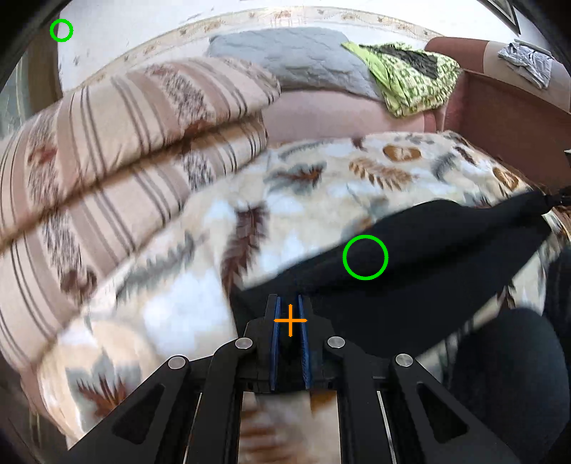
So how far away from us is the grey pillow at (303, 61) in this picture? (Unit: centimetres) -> 49.3
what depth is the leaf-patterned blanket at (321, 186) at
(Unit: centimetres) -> 36.3
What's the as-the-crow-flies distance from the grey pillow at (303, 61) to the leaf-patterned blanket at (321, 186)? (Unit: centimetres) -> 47.4
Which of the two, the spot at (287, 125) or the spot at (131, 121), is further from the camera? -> spot at (287, 125)
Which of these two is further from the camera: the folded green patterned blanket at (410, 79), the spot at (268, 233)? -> folded green patterned blanket at (410, 79)
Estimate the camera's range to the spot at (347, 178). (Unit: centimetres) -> 38.3
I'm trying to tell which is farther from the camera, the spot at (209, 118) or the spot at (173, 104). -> spot at (209, 118)
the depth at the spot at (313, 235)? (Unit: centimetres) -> 27.6
